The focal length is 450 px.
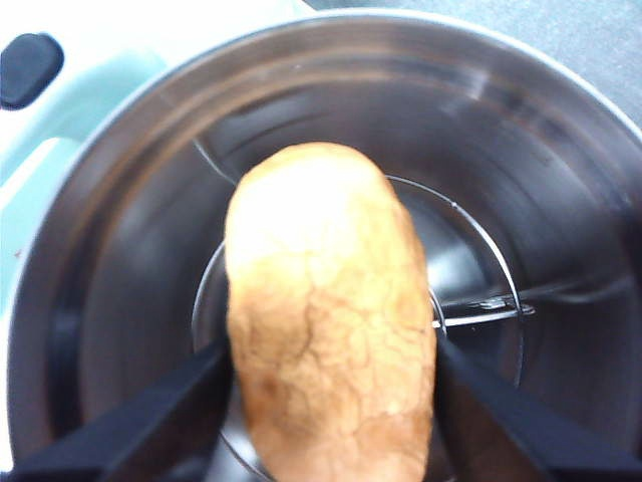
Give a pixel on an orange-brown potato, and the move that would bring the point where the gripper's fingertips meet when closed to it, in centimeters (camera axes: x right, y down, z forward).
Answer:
(326, 321), offset (-0.2, -1.2, -2.9)

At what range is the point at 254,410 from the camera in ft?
0.325

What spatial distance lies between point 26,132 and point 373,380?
0.107 metres

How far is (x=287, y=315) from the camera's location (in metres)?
0.096

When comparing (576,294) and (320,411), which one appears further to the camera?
(576,294)

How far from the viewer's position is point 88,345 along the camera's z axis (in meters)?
0.113

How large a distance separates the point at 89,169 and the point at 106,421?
51mm

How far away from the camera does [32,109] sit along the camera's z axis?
116 millimetres

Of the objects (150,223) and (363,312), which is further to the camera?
(150,223)

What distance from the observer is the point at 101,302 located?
4.57 inches

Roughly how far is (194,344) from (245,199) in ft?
0.225

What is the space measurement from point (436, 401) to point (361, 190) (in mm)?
55

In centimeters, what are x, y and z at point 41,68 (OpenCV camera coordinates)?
(-7.3, -4.3, 11.4)

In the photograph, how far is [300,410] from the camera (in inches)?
3.76

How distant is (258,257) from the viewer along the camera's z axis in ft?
0.322

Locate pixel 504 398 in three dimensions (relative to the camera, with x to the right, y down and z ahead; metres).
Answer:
(0.033, 0.030, 0.086)

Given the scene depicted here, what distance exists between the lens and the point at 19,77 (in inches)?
4.48
